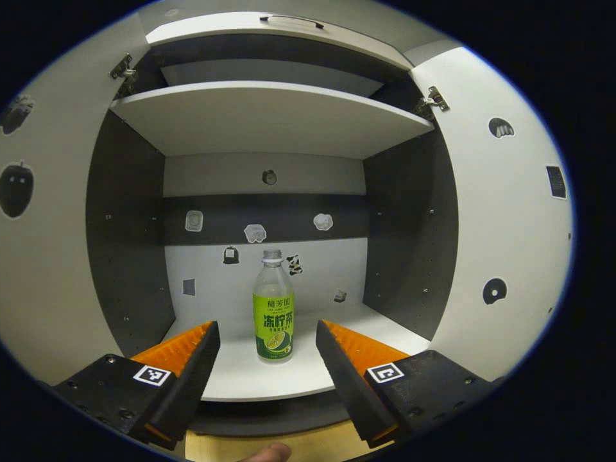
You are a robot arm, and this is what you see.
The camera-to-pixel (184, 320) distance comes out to 37 cm.
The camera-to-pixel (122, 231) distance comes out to 19 cm.
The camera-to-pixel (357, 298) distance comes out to 52 cm.
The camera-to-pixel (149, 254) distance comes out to 28 cm.
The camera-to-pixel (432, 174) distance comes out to 30 cm.
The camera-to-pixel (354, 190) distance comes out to 50 cm.
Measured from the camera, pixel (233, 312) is 41 cm away.
